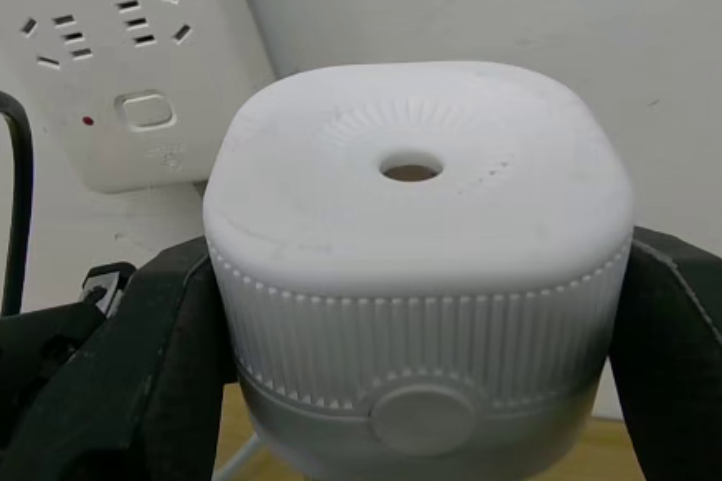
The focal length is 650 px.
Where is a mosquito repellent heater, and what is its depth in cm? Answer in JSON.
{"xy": [418, 223], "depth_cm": 7.4}
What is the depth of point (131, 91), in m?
0.244
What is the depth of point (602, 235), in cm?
7.3
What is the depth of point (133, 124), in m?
0.253
